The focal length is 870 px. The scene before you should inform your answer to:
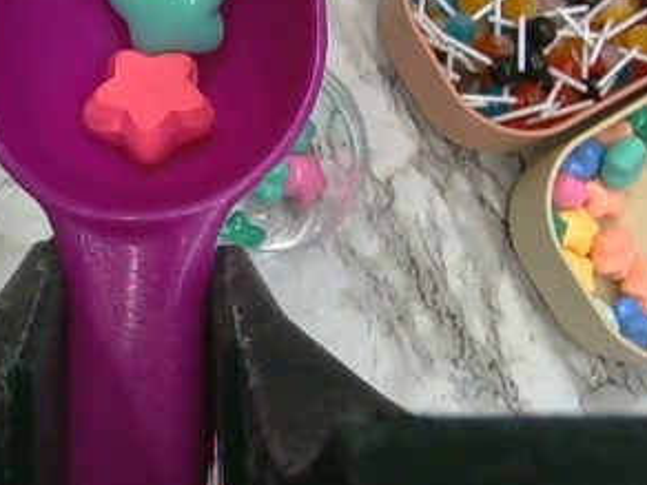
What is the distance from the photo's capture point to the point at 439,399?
394 millimetres

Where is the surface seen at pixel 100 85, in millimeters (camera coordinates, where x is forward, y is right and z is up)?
(152, -40, 28)

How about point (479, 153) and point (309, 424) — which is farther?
point (479, 153)

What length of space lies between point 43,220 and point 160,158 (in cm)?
22.7

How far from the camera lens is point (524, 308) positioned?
1.344 ft

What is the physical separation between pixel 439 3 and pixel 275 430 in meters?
0.35

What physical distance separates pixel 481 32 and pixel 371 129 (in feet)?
0.22

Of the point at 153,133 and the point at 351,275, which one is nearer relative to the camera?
the point at 153,133

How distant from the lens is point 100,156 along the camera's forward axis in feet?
0.49

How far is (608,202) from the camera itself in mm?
407

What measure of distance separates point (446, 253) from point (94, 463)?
29.2 cm

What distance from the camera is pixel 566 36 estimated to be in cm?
40.8

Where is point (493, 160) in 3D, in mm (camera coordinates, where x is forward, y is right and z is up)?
(416, 77, 39)

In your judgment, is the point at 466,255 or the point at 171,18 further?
the point at 466,255

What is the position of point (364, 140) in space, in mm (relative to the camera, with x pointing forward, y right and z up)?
(400, 18, 47)

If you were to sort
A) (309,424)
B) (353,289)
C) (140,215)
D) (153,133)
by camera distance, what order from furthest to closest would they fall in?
(353,289), (153,133), (140,215), (309,424)

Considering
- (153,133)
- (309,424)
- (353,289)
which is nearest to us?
(309,424)

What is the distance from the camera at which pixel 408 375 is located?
1.285 ft

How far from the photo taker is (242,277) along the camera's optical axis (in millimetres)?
124

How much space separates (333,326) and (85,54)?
245 millimetres

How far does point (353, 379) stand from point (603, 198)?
33.8 centimetres

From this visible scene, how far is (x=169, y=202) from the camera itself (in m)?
0.13

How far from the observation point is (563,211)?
402 mm
